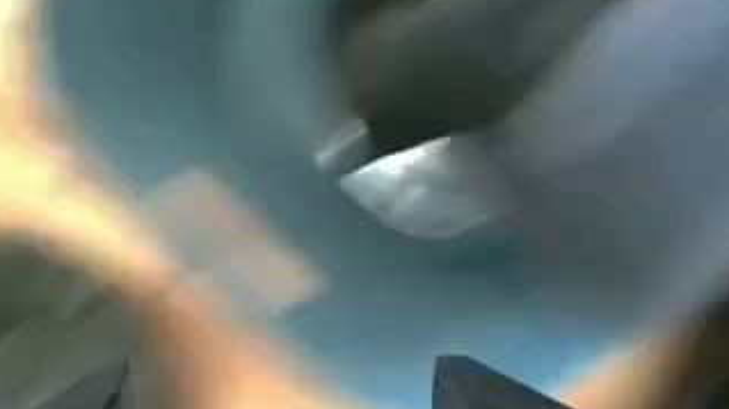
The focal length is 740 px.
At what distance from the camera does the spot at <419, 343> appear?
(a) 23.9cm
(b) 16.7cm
a
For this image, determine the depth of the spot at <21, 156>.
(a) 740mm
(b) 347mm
b
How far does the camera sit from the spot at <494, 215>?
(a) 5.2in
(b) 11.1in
b
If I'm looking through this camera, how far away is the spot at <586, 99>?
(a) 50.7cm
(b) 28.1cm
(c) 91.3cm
b
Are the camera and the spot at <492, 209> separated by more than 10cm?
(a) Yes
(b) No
a
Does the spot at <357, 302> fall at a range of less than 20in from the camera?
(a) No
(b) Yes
b
